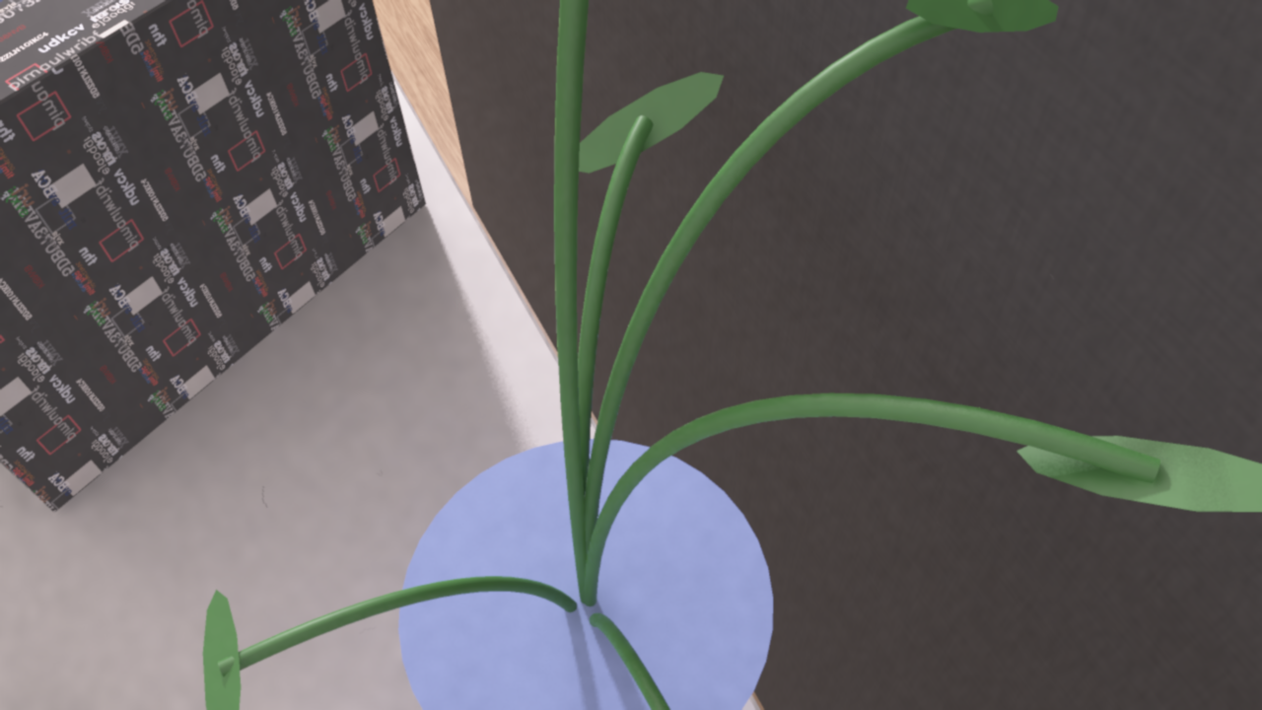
<question>In the actual world, the surface at <661, 534> is how far from the surface at <11, 415>? Answer in millimeters.</question>
<answer>Approximately 259 mm.</answer>
<question>In the actual world, the surface at <441, 271> is how far from the surface at <330, 193>? Answer in millimeters.</question>
<answer>Approximately 65 mm.</answer>
<question>In the actual world, the surface at <575, 440> is how far from the surface at <397, 116>? Answer in millimeters.</question>
<answer>Approximately 303 mm.</answer>
<question>Please tell me the depth of the surface at <11, 415> as seen from the camera. Answer in millimeters.</question>
<answer>Approximately 394 mm.</answer>
<question>Find the depth of the surface at <1135, 92>. Answer in millimeters.</question>
<answer>Approximately 308 mm.</answer>
<question>The surface at <330, 193> is how far from the camera? Answer in millimeters.</question>
<answer>Approximately 475 mm.</answer>
<question>depth of the surface at <441, 271>
Answer in millimeters.</question>
<answer>Approximately 510 mm.</answer>
<question>What distance is the surface at <397, 116> from the camera at? Answer in millimeters.</question>
<answer>Approximately 486 mm.</answer>
